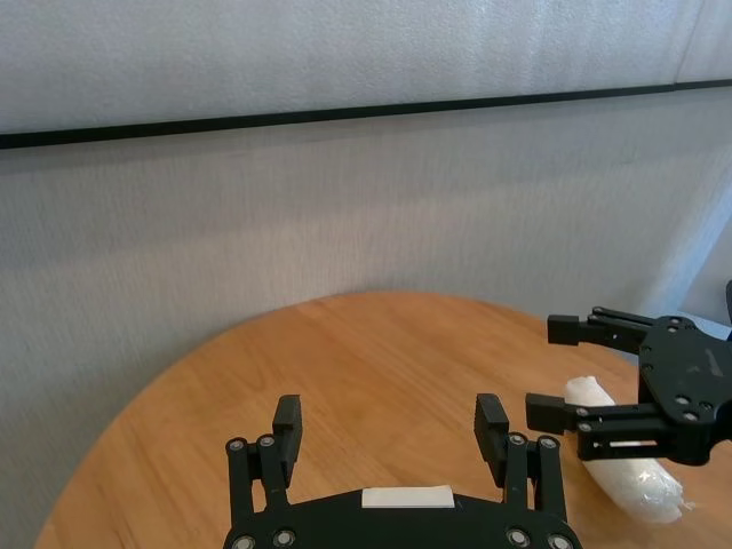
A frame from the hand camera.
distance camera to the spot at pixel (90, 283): 18.1 inches.
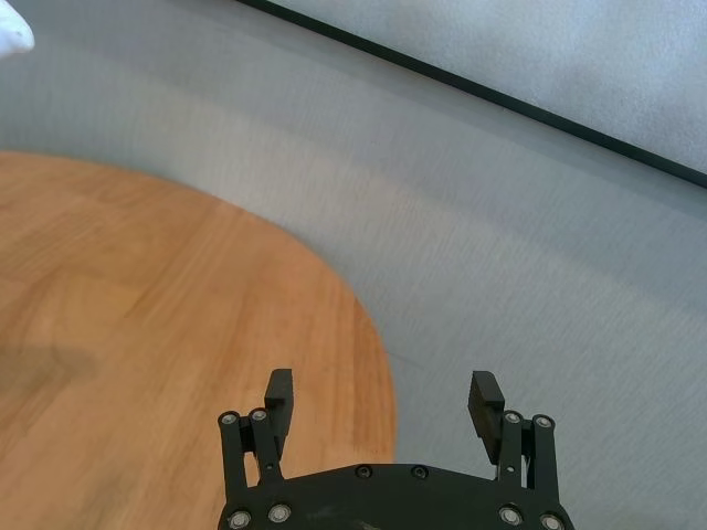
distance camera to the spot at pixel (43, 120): 24.5 inches.
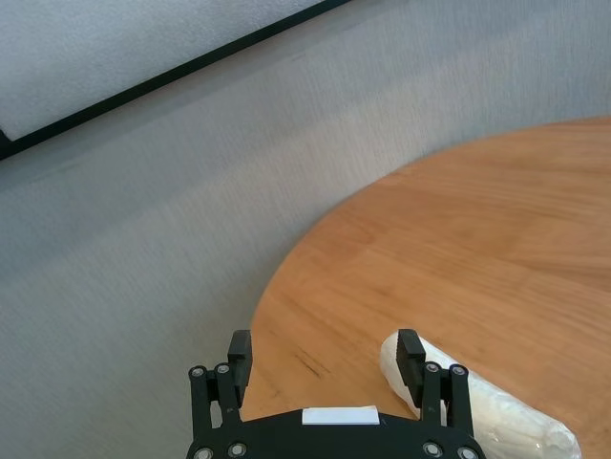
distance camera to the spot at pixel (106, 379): 21.1 inches.
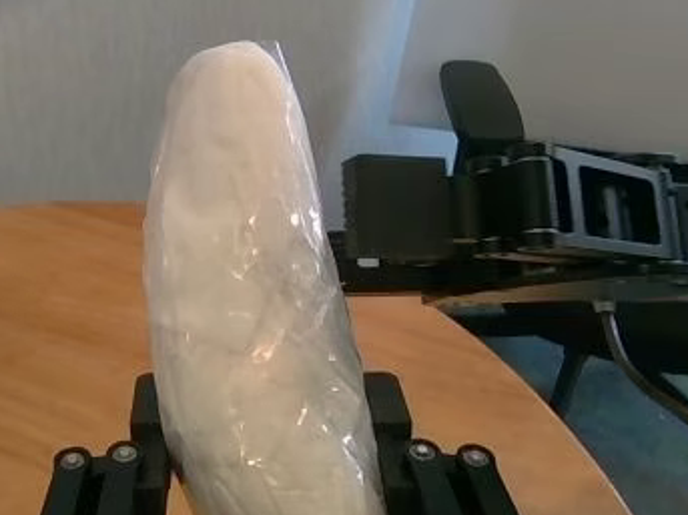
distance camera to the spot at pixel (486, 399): 18.2 inches.
